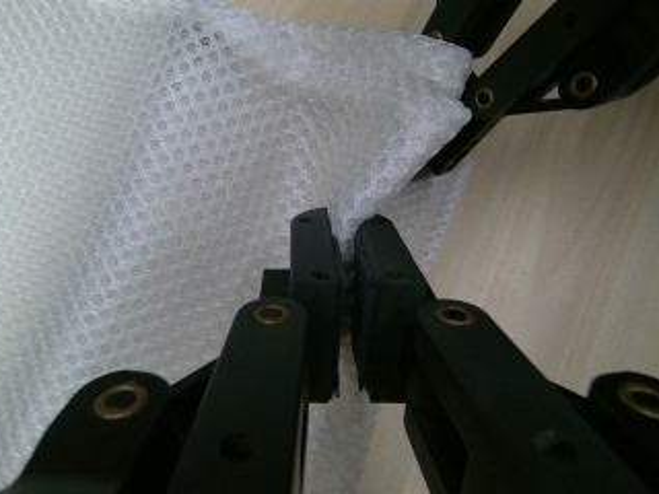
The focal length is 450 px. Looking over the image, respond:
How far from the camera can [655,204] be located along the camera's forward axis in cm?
16.5

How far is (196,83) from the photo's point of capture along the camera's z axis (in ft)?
0.447

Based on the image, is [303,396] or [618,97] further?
[618,97]

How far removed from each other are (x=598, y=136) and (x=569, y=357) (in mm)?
83

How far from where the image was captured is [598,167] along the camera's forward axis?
168mm

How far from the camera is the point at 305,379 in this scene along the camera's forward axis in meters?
0.067

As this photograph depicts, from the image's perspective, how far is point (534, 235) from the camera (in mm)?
159

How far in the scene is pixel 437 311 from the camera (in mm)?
75

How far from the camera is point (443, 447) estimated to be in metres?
0.070

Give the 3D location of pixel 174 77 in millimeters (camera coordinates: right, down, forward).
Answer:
(-49, -53, 137)

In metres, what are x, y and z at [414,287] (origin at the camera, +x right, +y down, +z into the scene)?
(0.015, 0.007, 0.080)

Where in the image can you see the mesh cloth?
(128, 206)

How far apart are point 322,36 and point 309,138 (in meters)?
0.028

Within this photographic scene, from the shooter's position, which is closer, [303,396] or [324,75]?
[303,396]

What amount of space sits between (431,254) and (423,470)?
8.5 cm

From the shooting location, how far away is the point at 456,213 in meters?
0.159

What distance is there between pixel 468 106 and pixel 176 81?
88mm

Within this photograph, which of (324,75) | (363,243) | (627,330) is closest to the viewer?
(363,243)
